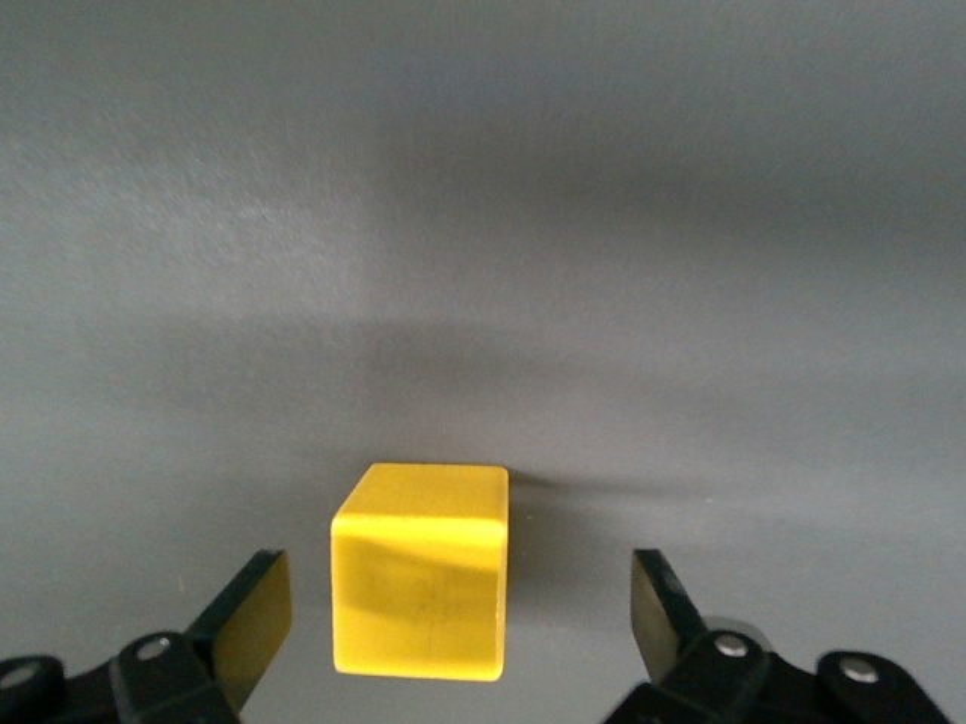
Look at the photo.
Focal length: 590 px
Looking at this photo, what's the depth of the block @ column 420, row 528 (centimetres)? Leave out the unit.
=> 15.8
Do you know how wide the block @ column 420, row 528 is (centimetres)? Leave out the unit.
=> 4.7
